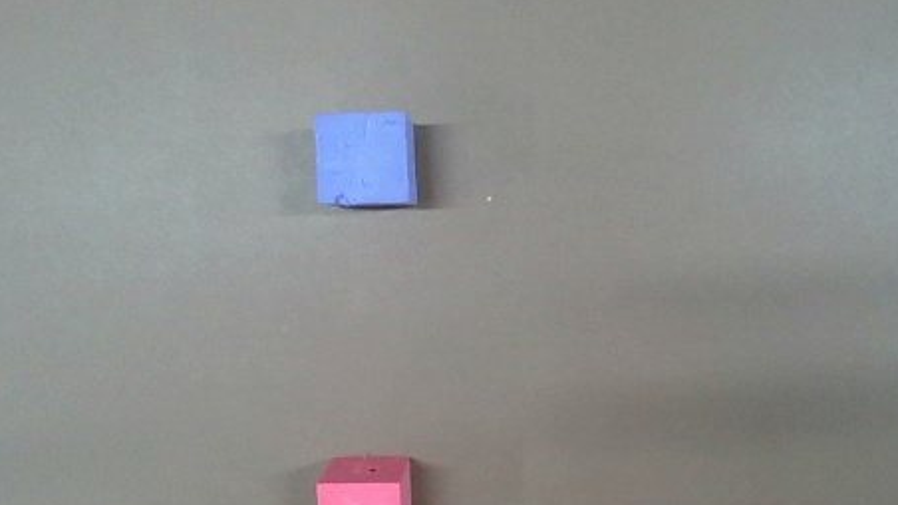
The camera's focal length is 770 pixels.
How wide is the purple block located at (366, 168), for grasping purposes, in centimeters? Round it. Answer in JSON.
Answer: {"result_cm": 6}
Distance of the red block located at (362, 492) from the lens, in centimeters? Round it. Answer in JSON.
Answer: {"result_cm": 54}
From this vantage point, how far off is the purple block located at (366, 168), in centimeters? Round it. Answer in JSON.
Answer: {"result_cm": 51}
